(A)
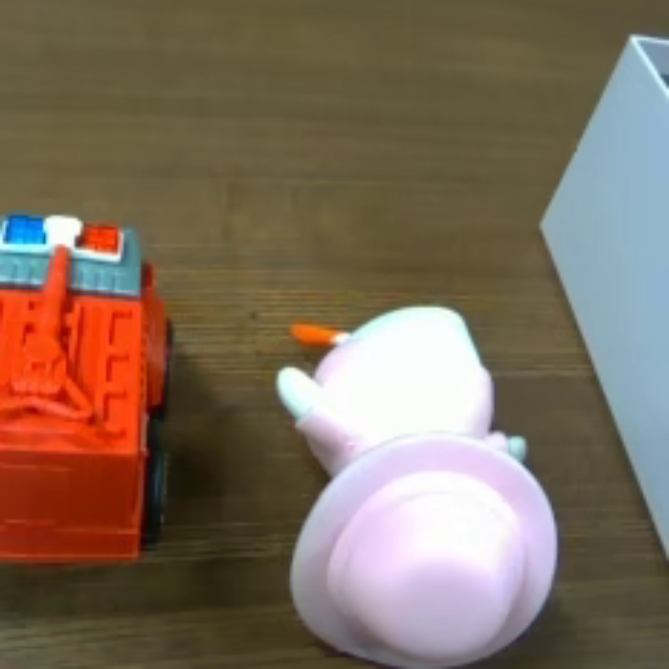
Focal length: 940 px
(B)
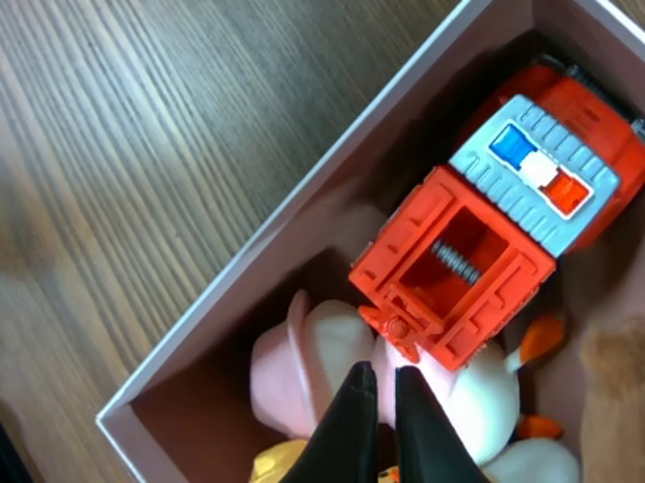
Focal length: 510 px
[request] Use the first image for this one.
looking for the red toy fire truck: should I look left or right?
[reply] Left.
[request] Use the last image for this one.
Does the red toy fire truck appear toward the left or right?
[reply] Right.
